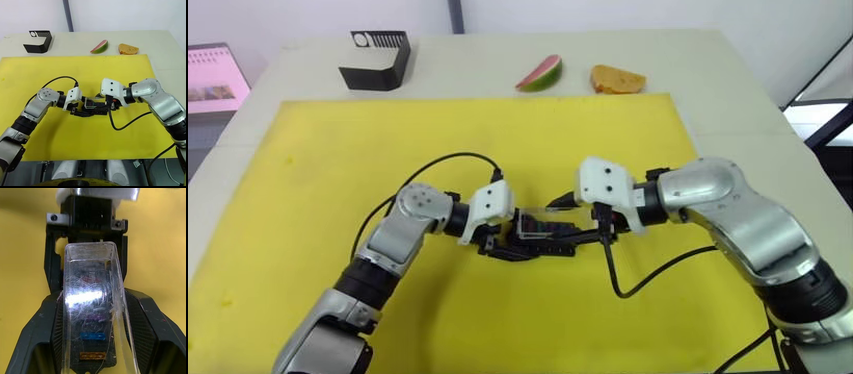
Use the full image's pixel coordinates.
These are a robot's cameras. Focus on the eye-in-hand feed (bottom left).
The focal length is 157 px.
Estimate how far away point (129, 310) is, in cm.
8.6
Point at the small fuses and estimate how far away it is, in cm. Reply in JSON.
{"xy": [93, 336], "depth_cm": 9.1}
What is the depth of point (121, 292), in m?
0.096
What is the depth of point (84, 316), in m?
0.094
